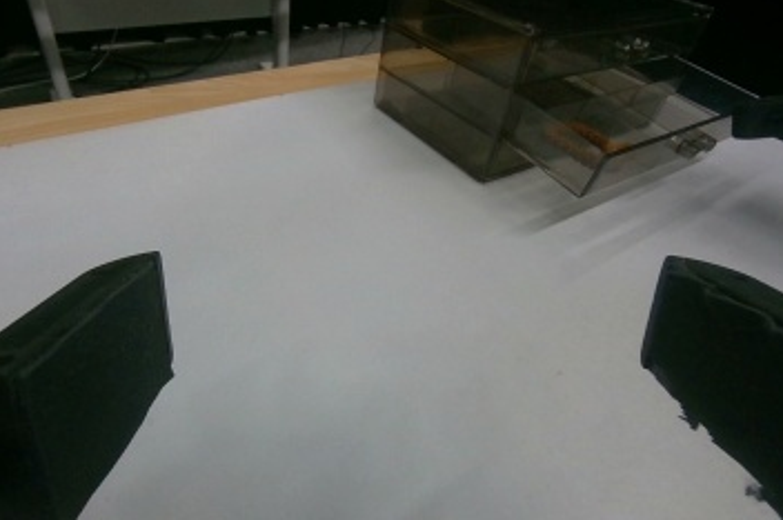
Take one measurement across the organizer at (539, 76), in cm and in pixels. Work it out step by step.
Physical size: about 29.9 cm
Opposite edges: (377, 91), (744, 91)
Size in pixels = 744 - 377 = 367 px
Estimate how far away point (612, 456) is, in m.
0.198
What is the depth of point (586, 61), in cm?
32.4
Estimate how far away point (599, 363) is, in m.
0.235
